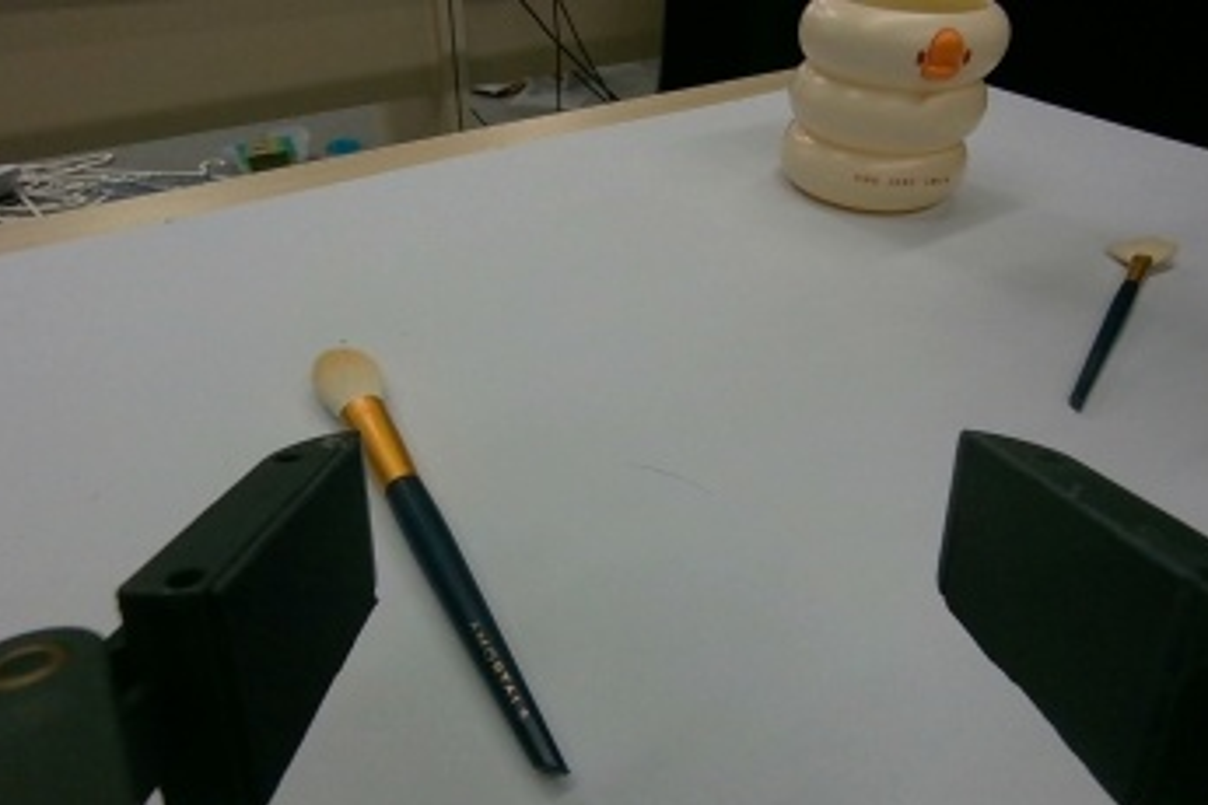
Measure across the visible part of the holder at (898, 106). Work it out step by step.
Physical size ≈ 9.6 cm
Edge pixels: (789, 88), (980, 113)
Apparent size = √((980 − 789)² + (113 − 88)²) = 193 px
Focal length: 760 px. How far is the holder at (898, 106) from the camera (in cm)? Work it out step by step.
Distance from the camera = focal length × physical size ÷ apparent size = 760 × 9.6 ÷ 193 = 37.8 cm
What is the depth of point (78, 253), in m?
0.352
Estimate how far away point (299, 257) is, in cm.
35.7
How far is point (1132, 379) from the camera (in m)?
0.301
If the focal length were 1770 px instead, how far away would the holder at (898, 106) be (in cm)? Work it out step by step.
Distance from the camera = focal length × physical size ÷ apparent size = 1770 × 9.6 ÷ 193 = 88.0 cm
